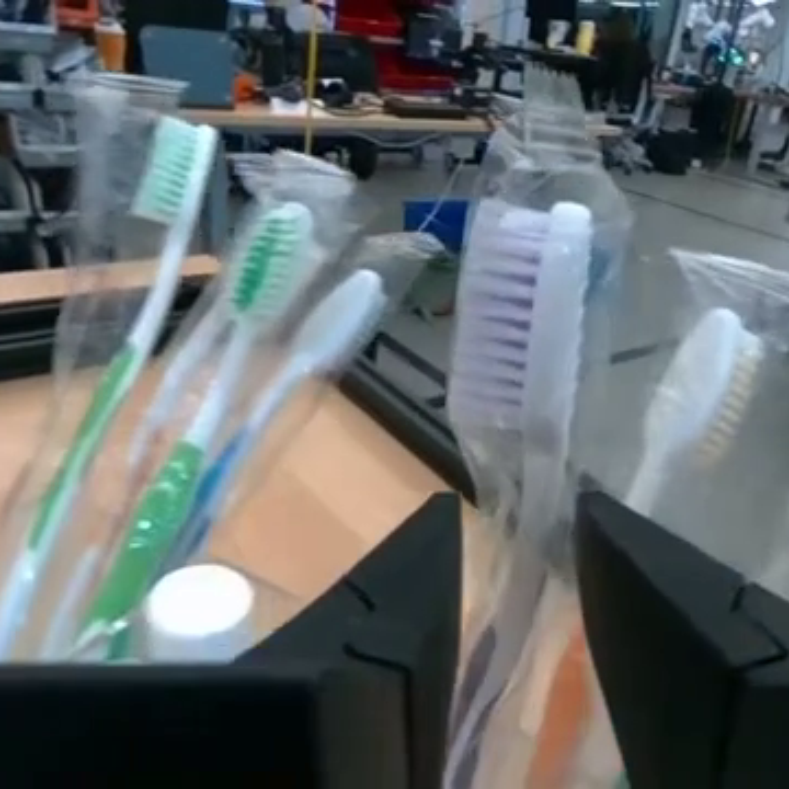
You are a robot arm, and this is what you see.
To be in line with the toothbrush at (272, 272), the fingertips should slide 2.0 inches to the left.
From the wrist cam's viewpoint, getting the tool on the toothbrush at (272, 272) means going up.
